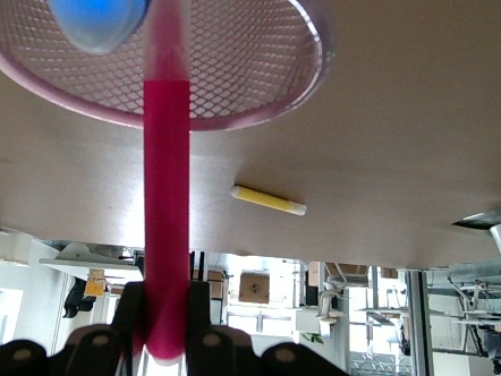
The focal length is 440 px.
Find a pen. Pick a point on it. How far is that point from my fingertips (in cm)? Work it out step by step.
Where the fingertips would meet: at (170, 308), depth ≈ 16.4 cm
Pen: at (167, 204), depth ≈ 13.0 cm
Ahead = object depth - fingertip depth = 13.0 - 16.4 = -3.4 cm
Right of the fingertips ≈ 0.1 cm
Down from the fingertips ≈ -4.3 cm
Straight-line distance = sqrt(ahead^2 + right^2 + down^2) = sqrt((-3.4)^2 + 0.1^2 + (-4.3)^2) = 5.5 cm
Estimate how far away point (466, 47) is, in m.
0.255
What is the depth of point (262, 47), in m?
0.137
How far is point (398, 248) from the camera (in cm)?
92.4
